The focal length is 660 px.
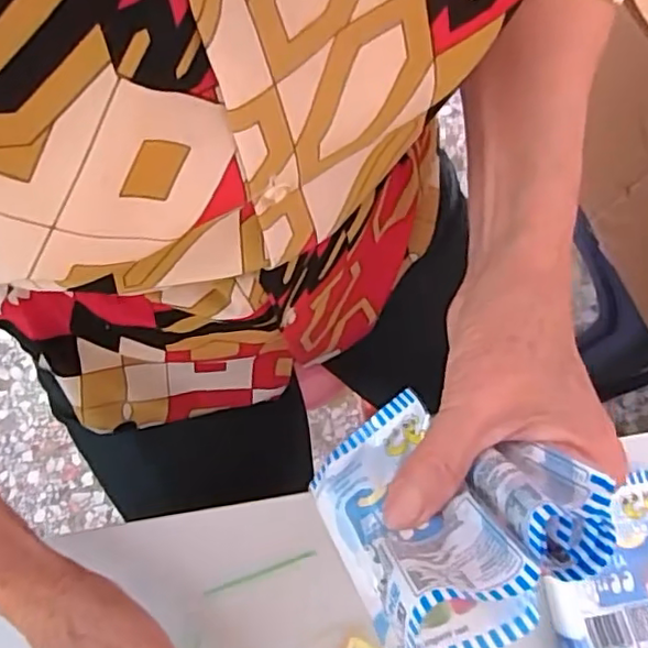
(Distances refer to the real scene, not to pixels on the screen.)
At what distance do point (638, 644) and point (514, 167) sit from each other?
9.38 inches

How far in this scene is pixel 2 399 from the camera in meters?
1.023

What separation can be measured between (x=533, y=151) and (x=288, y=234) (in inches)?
4.34

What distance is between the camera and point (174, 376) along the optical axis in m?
0.467

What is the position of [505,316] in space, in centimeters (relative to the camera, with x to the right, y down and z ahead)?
(6.7, -0.3, 25.6)

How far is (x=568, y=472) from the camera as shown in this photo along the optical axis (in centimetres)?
22.3

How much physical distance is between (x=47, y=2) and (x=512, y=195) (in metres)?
0.198

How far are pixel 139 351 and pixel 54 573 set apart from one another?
16.0 centimetres

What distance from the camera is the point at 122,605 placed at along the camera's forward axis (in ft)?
0.917

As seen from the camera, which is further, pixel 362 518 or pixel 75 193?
pixel 362 518

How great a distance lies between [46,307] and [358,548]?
24.8 cm

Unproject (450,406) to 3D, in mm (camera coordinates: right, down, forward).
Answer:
(45, 30, 250)

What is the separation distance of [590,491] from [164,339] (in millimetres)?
255

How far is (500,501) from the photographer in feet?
0.742

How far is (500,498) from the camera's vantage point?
0.227 meters

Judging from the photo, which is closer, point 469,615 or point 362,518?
point 469,615

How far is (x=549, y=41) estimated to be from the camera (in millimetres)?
308

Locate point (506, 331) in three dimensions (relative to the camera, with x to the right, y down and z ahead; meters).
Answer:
(0.066, 0.003, 0.253)

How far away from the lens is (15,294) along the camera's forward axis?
0.391 m

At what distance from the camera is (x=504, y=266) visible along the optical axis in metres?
0.272
